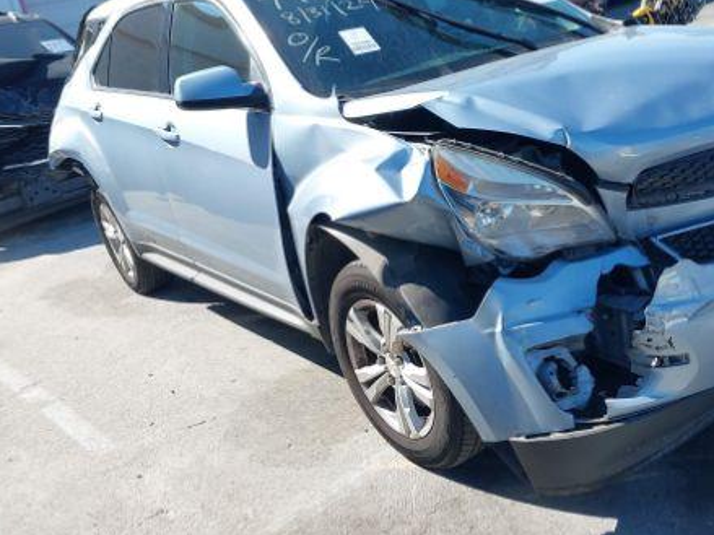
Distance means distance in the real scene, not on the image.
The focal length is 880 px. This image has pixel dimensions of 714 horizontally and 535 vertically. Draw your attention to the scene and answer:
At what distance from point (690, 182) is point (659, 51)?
2.52ft

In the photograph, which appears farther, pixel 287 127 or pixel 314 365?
pixel 314 365

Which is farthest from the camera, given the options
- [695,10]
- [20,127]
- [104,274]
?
[695,10]

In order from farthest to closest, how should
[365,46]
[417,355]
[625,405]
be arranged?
[365,46] → [417,355] → [625,405]

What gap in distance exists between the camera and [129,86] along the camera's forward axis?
16.1ft

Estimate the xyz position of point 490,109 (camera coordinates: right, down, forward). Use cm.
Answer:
(43, -51, 285)

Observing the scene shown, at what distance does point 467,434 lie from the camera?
3.02 meters

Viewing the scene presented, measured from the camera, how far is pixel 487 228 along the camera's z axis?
2696 mm

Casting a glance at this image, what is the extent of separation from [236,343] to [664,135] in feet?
9.64

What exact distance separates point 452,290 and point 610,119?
73 cm

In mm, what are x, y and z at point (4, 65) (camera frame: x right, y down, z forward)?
(-3548, -2033, 9055)

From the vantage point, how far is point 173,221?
469cm

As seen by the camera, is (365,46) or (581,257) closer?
(581,257)

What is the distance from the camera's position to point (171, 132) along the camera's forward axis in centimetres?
431

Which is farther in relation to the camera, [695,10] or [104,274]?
[695,10]

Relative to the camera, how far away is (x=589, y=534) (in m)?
2.85

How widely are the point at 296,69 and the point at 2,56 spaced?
266 inches

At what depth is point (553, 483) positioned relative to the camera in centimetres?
269

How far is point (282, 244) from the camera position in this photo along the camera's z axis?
3.65m

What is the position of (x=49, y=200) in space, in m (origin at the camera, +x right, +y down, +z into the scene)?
(-2.90, -0.63, 8.48)

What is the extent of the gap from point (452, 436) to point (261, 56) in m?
1.77

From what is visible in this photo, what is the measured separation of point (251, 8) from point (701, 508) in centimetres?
269

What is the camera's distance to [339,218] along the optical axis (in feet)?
10.1
